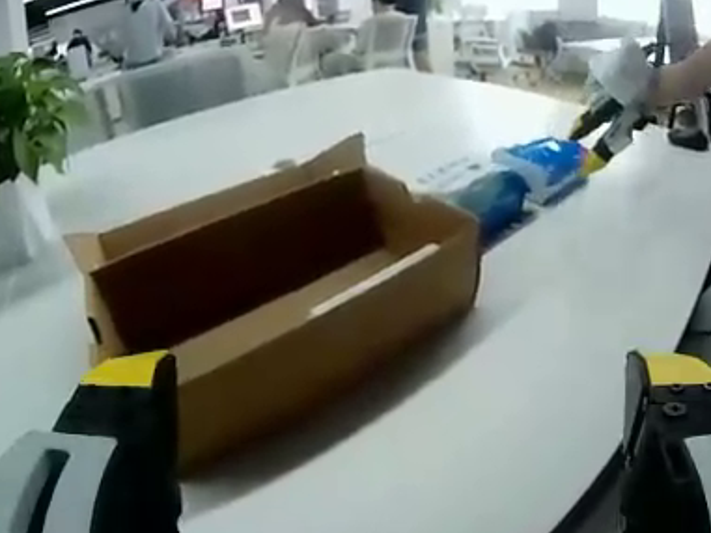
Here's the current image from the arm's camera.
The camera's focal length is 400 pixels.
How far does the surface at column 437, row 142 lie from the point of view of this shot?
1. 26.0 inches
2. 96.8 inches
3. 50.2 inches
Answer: 1.
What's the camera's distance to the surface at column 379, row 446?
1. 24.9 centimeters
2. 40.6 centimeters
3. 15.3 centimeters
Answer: 1.
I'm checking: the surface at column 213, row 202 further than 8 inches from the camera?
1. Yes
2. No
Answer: 1.
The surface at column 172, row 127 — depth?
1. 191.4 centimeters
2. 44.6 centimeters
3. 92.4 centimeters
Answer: 3.
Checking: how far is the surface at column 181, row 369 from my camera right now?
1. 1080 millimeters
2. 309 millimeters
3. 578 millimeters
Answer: 2.
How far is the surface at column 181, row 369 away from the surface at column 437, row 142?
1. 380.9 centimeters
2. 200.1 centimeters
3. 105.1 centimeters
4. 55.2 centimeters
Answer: 4.
